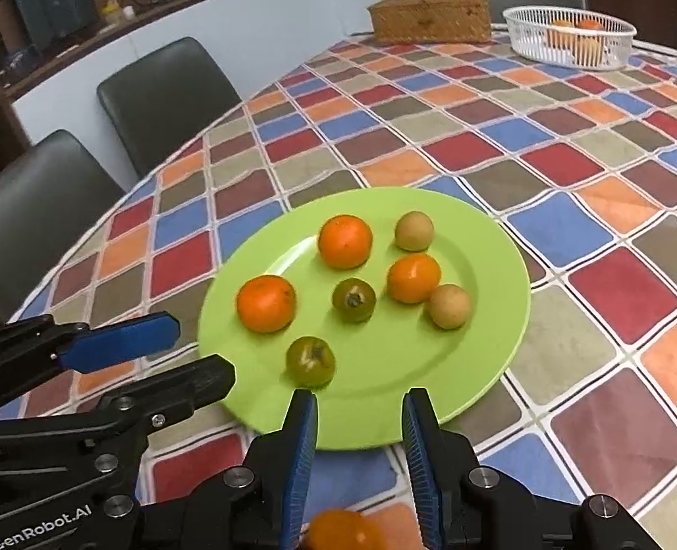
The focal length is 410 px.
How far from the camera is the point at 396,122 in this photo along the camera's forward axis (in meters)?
0.477

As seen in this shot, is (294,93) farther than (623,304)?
Yes

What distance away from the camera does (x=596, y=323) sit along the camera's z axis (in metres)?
0.220

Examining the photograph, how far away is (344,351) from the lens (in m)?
0.249

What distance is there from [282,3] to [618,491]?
1.771 metres

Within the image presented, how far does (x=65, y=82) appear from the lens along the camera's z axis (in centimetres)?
77.5

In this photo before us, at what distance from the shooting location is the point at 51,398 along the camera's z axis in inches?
11.14

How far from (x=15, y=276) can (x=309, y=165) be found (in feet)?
2.259

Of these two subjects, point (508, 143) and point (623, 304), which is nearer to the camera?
point (623, 304)

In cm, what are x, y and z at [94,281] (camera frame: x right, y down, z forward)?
(-27.1, 0.5, 39.3)

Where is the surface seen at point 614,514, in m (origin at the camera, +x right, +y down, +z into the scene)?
(0.056, 0.049, 0.058)

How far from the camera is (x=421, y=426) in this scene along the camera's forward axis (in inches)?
3.98

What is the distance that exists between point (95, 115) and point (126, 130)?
0.370 ft

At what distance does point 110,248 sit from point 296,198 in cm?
24.0

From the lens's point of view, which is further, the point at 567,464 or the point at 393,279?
the point at 393,279

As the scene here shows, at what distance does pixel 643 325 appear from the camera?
20.8 centimetres

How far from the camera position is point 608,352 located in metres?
0.203
